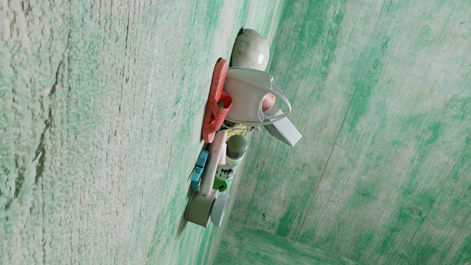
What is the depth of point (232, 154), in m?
1.129
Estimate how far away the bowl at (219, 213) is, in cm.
108.1
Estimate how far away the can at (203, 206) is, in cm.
111.1
